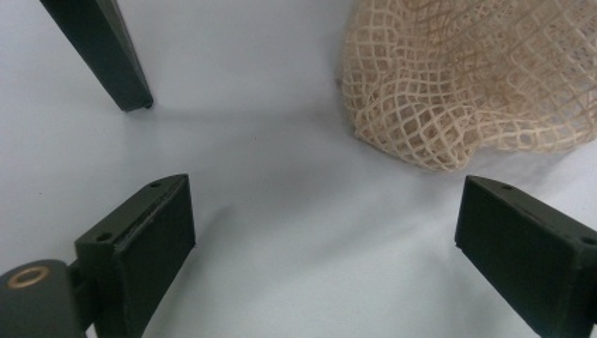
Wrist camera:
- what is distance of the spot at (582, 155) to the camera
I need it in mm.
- ~138 mm
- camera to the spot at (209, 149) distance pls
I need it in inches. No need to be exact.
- ~5 in
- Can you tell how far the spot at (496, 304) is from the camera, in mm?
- ~90 mm
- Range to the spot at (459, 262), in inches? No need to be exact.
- ~4 in
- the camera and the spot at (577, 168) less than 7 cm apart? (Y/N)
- N
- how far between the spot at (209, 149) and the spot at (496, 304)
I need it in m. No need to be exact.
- ~0.12 m
